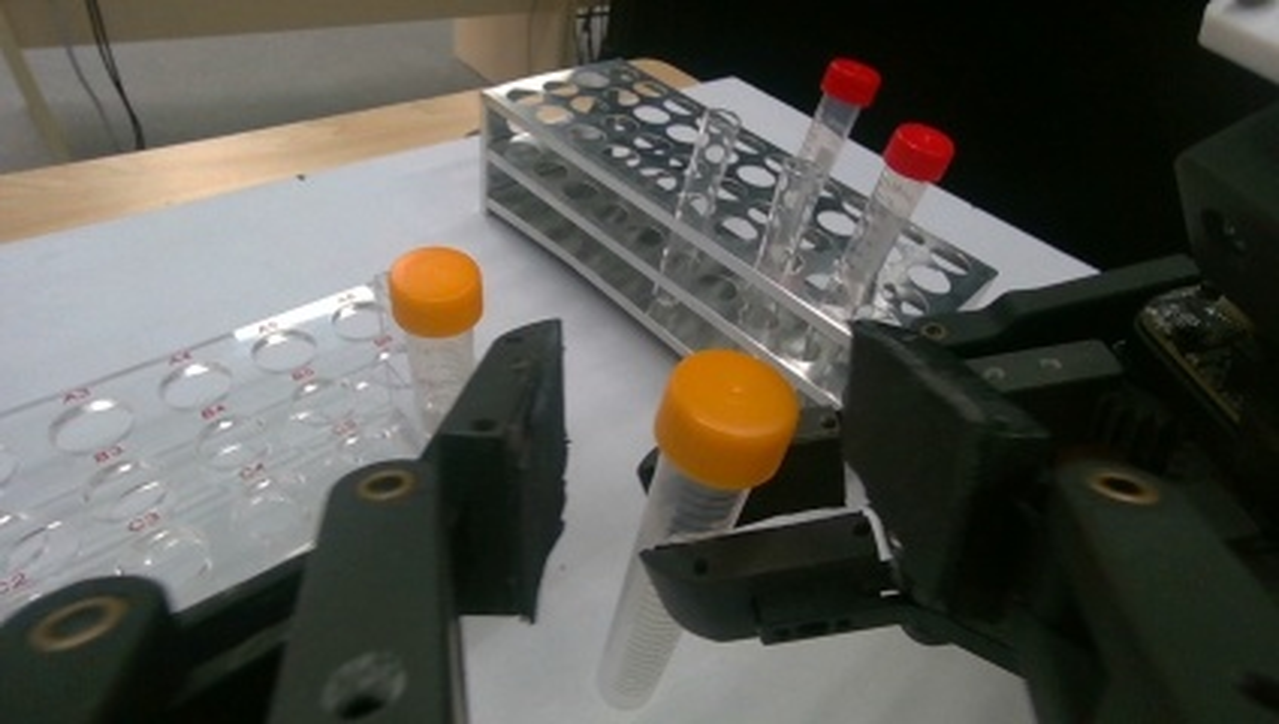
From the camera's viewpoint, should the orange-capped tube at pixel (725, 423) be moved right or left to close the sideways gap to the red cap at pixel (921, 146)?
Right
Does nudging the orange-capped tube at pixel (725, 423) on its right side, as the camera sees it, move it closer or farther, relative to the red cap at pixel (921, 146)?
Farther
